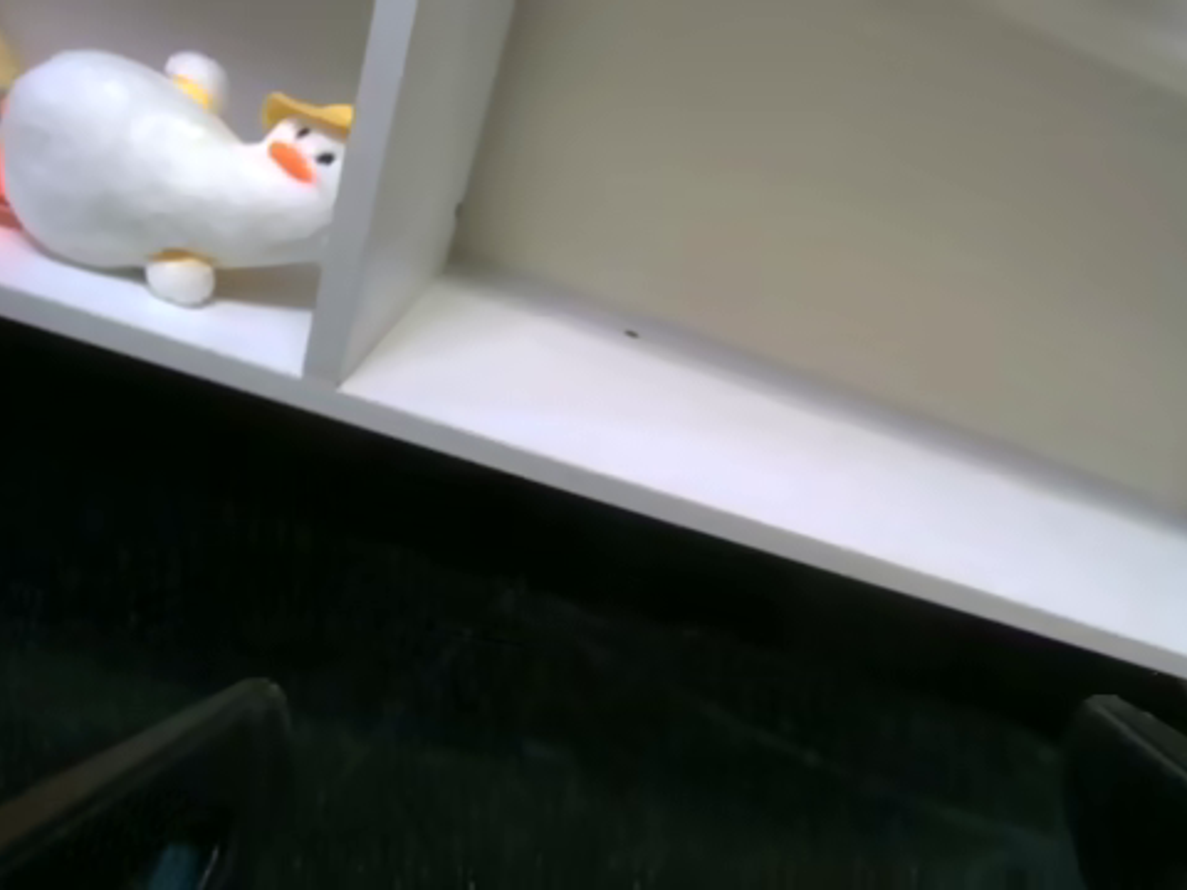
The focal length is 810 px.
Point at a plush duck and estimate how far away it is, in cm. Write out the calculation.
Location: (129, 181)
Opposite edges: (82, 262), (148, 70)
Apparent span = √((148 − 82)² + (262 − 70)²) = 203 px
Real span ≈ 7.6 cm
Distance from the camera = focal length × real span / apparent span = 810 × 7.6 / 203 = 30.3 cm
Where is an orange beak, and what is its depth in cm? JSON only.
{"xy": [290, 159], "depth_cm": 30.6}
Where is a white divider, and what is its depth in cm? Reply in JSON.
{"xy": [438, 38], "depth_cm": 28.3}
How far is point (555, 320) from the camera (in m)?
0.441
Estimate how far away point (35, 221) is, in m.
0.302
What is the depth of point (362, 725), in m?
0.286
